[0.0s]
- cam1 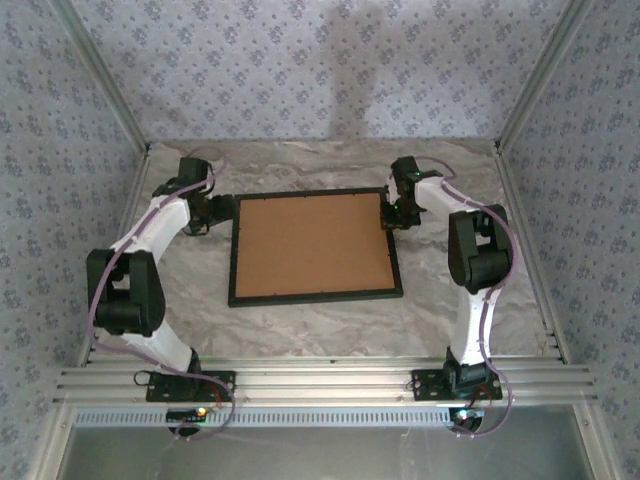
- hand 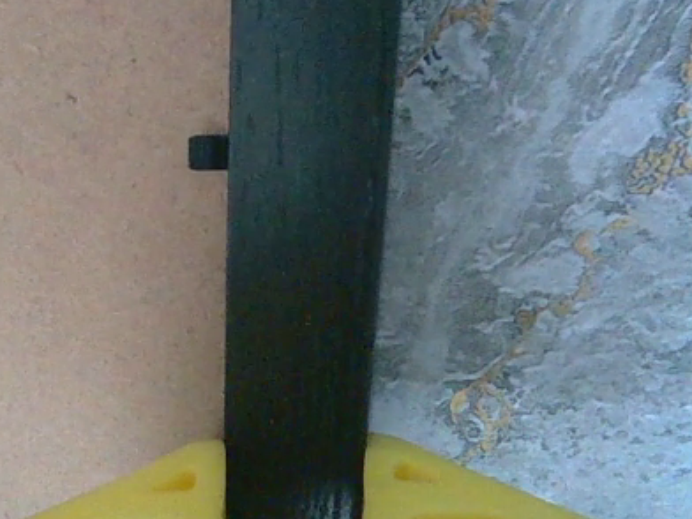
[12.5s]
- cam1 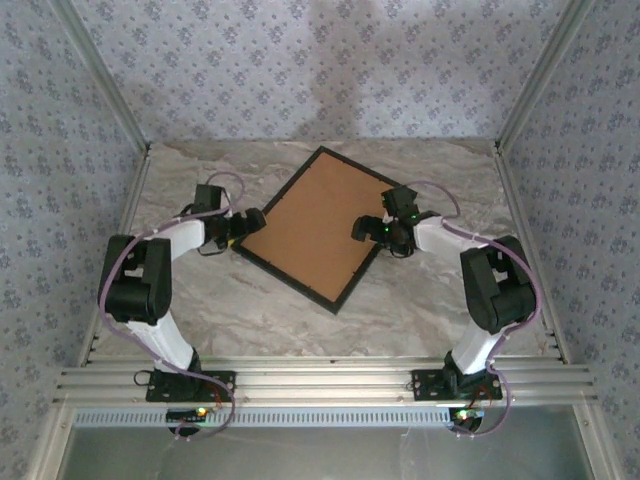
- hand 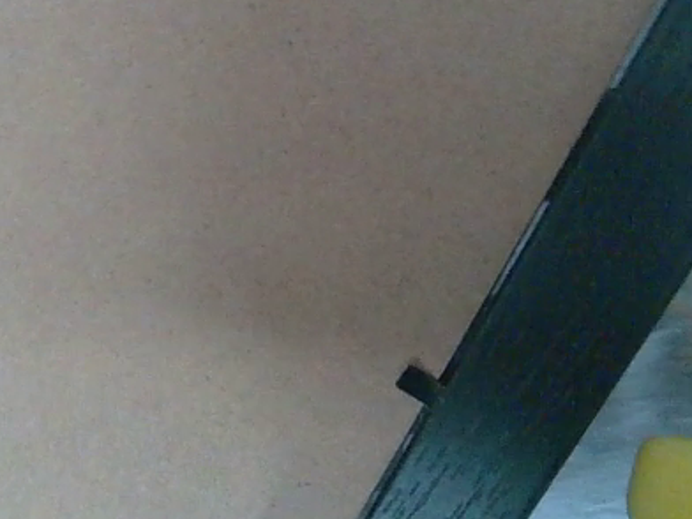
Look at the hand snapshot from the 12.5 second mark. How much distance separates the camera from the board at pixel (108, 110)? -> 13.2 cm
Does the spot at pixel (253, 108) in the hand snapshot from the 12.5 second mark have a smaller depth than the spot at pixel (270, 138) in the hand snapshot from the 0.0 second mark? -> No
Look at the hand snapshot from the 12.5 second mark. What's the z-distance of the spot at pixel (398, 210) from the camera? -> 12.2 cm
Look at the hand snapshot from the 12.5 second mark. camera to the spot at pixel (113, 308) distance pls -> 13.7 cm
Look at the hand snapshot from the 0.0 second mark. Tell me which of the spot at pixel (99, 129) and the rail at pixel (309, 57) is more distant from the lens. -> The spot at pixel (99, 129)
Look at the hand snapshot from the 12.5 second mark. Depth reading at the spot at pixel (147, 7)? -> 12.6 cm
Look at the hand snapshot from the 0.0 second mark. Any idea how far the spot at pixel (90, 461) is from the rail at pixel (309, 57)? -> 8.6 cm
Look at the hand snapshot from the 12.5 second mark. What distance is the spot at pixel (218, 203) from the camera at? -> 12.7 cm
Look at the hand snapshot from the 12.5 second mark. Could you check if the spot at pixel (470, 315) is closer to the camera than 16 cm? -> Yes
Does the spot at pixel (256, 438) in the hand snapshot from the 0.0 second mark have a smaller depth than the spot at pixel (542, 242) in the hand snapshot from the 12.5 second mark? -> Yes
